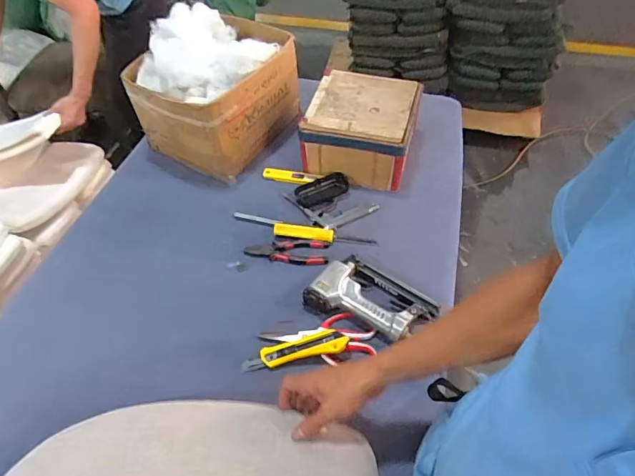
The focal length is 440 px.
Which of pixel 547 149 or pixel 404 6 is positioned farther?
pixel 547 149

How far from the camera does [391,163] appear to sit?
87.6 cm

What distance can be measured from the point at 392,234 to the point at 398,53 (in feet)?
4.659

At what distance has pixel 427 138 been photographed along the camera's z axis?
1047 mm

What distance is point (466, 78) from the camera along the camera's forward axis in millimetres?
1954

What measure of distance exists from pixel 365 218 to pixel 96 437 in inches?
22.42

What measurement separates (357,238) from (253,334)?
0.874 ft

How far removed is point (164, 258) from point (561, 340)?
2.321 ft

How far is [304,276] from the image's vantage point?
79.6 centimetres

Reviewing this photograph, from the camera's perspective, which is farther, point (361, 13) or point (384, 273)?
point (361, 13)

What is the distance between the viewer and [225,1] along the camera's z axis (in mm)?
2307

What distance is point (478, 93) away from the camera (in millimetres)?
1999

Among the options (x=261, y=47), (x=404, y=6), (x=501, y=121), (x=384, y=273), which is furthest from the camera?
(x=501, y=121)

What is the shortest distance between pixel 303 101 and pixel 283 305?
560 mm

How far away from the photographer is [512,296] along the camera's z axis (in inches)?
18.41

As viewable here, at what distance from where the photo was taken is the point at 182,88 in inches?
34.60

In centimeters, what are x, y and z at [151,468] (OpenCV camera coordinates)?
(-18.6, 25.9, 49.5)

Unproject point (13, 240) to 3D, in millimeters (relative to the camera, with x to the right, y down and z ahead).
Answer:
(-915, 8, 1331)

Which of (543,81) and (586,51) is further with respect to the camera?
(586,51)

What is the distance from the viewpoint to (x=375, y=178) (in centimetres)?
91.8

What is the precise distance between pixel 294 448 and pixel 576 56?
2.377 m

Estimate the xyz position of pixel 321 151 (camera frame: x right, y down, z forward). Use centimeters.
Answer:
(0.8, -17.5, 89.2)

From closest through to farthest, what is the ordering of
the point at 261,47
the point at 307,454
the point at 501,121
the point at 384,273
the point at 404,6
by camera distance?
1. the point at 307,454
2. the point at 384,273
3. the point at 261,47
4. the point at 404,6
5. the point at 501,121
